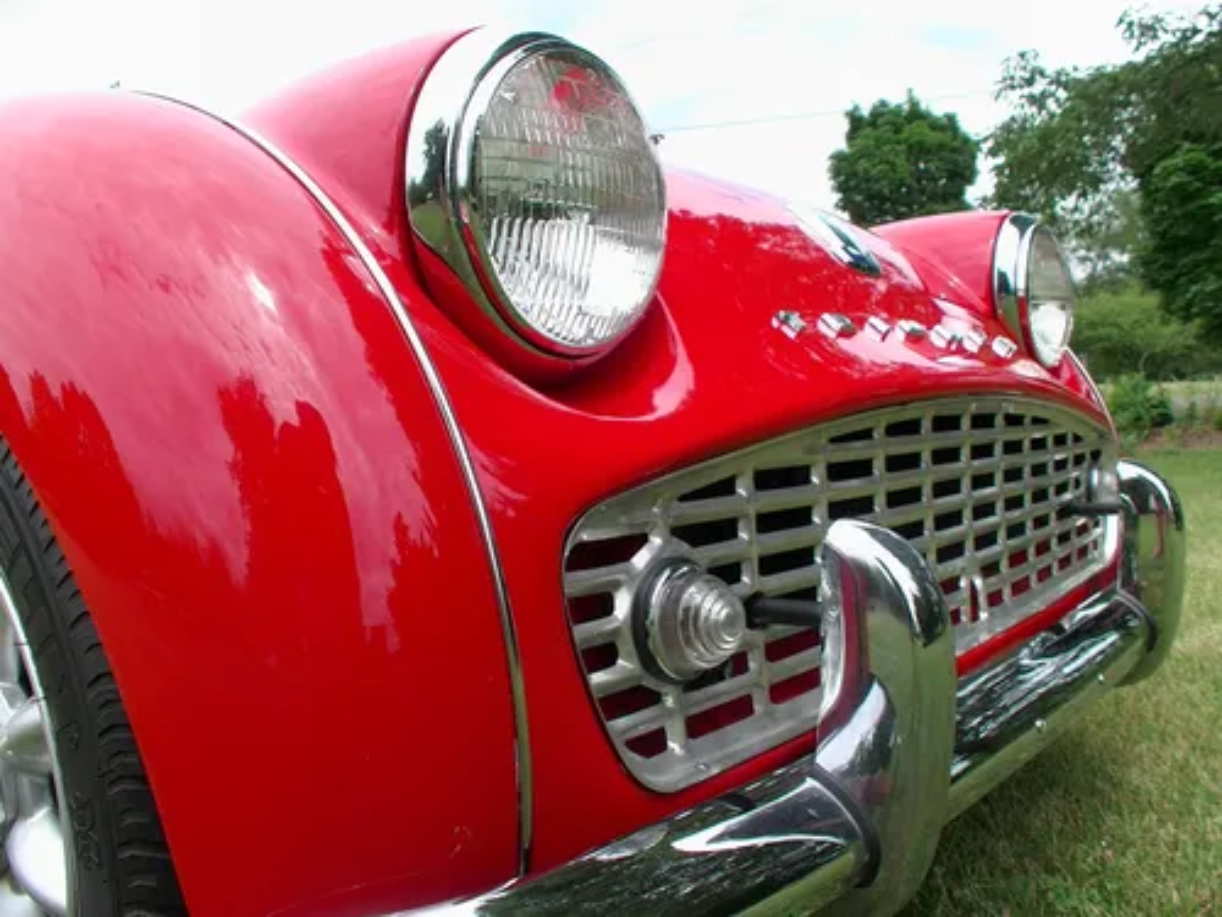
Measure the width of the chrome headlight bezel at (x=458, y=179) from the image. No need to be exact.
19 cm
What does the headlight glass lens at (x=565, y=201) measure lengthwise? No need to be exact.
19 cm
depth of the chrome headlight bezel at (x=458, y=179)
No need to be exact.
107 cm
